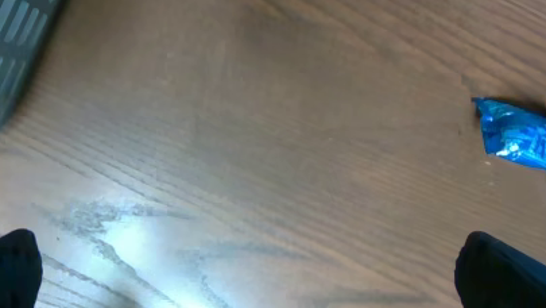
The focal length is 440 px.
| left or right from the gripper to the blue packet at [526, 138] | right |
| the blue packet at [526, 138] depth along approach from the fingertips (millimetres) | 233 |
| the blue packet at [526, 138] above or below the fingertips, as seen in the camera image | above |
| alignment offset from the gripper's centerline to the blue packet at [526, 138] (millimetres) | right by 228, then down by 110 |
